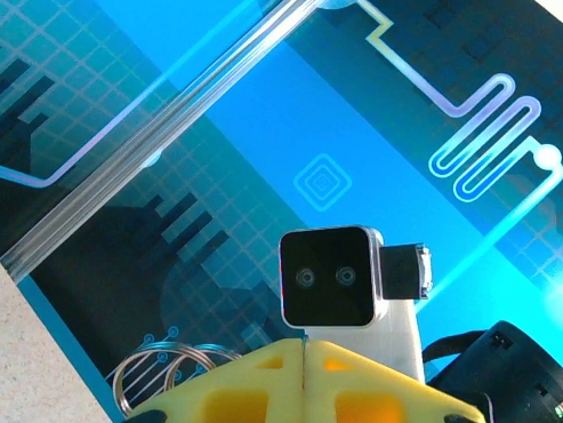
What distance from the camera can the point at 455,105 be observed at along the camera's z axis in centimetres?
70.2

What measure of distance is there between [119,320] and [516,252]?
25.37 inches

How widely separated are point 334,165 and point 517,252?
312mm

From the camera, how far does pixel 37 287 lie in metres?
0.785

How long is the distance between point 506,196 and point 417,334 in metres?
0.568

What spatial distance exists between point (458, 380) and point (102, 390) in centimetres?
65.3

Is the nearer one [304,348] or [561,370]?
[304,348]

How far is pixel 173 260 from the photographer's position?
2.466ft

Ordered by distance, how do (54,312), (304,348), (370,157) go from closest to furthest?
(304,348) < (370,157) < (54,312)

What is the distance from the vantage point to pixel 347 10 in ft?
2.485

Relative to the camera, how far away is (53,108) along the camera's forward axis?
59.4 centimetres

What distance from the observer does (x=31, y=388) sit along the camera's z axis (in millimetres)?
585

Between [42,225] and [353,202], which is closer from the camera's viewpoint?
[353,202]

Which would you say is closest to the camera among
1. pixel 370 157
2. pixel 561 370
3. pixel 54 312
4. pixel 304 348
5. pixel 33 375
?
pixel 304 348

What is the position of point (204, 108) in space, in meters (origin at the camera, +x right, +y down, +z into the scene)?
(-0.132, -0.179, 0.772)

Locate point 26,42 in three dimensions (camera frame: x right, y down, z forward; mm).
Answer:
(-284, -188, 499)

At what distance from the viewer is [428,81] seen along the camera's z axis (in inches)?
28.14

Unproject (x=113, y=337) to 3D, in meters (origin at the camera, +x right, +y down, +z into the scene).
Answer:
(-0.278, 0.209, 0.749)

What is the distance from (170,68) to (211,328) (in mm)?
417

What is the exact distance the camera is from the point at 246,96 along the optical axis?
771 mm

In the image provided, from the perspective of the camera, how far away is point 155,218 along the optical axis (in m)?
0.767

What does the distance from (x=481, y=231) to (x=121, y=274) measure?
590 millimetres
